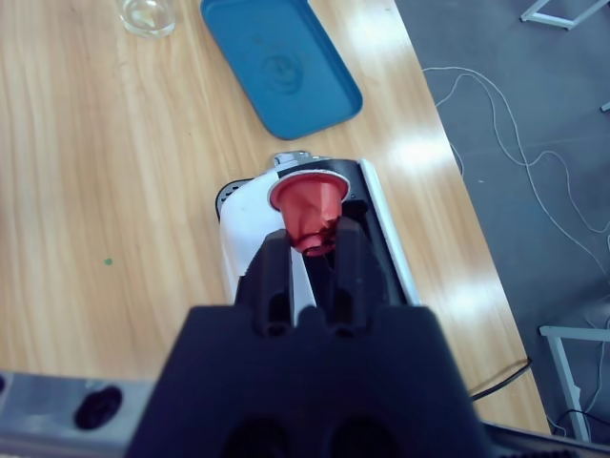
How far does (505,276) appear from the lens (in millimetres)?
1510

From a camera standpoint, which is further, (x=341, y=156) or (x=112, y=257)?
(x=341, y=156)

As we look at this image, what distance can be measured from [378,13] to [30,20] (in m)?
0.513

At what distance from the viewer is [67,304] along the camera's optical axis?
27.4 cm

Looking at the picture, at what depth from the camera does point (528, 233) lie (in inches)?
64.32

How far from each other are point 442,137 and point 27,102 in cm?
56.9

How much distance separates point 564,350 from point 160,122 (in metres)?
2.122

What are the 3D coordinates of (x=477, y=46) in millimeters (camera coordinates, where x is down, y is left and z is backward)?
(-1310, -1103, -1866)

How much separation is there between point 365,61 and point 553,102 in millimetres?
2397

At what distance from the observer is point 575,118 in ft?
6.831

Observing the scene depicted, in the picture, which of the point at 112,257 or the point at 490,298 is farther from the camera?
the point at 490,298

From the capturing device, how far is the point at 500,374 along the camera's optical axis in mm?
422

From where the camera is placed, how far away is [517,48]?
6.637 feet

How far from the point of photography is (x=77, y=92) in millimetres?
317

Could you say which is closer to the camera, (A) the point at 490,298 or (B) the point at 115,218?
(B) the point at 115,218

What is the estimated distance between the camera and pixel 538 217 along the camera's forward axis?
1.691m

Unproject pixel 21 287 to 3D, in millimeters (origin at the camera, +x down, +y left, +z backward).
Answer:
(44, 279, -264)
